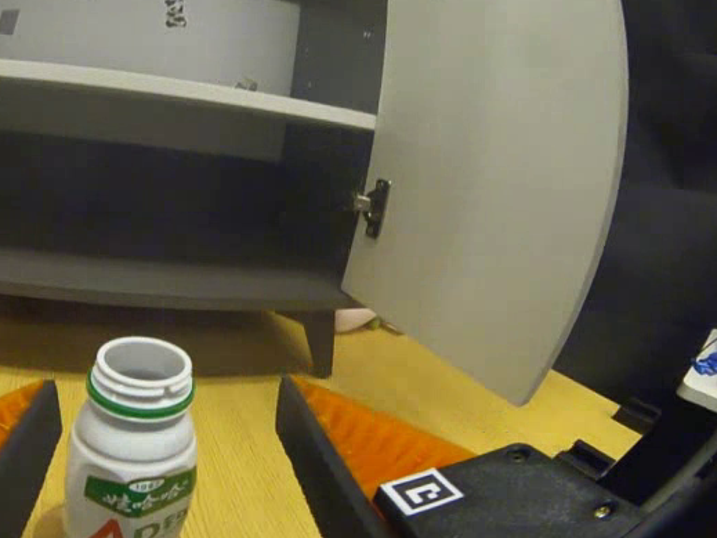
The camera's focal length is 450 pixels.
Prompt: What is the depth value of the point at (221, 422)? Report lengths in centimetres. Answer in a sentence.
Response: Measured from the camera, the point at (221, 422) is 37.6 cm away.

Prompt: the point at (503, 43) further from lens than the point at (130, 115)
Response: no

Prompt: For this photo, is the point at (473, 147) or the point at (462, 458) closer to the camera? Answer in a sentence.
Response: Comparing how far the point at (473, 147) and the point at (462, 458) are from the camera, the nearer is the point at (462, 458).

Prompt: How far off is the point at (380, 400) from whoever took this picture? Report lengths in centimetres. Tell me briefly.
Response: The depth at the point at (380, 400) is 47.9 cm.

Prompt: For the log: distance between the point at (462, 458) and the point at (3, 224)? Report lengths in centimetres. Answer in a sentence.
Response: A string stretched from the point at (462, 458) to the point at (3, 224) would measure 49.1 cm.

Prompt: Find the depth of the point at (3, 224). Report lengths in centimetres. Tell me briefly.
Response: The depth at the point at (3, 224) is 36.1 cm.

Prompt: Estimate the true distance between the point at (130, 115) and the point at (473, 147). Report lengths in centimetres. Answer in a sentence.
Response: The point at (130, 115) and the point at (473, 147) sit about 42.3 cm from each other.

